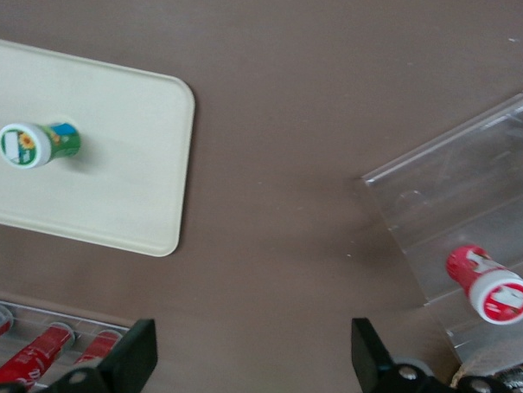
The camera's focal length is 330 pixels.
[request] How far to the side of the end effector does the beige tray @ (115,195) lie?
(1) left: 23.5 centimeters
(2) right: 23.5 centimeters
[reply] (1)
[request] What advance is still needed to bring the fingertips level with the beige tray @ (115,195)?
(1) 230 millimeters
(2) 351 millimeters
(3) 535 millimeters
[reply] (2)
